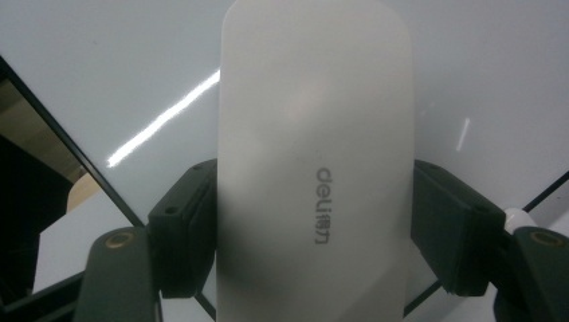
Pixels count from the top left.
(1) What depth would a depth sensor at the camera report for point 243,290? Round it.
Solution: 3 in
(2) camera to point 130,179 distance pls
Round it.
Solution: 4 in
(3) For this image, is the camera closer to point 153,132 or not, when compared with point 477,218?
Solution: nope
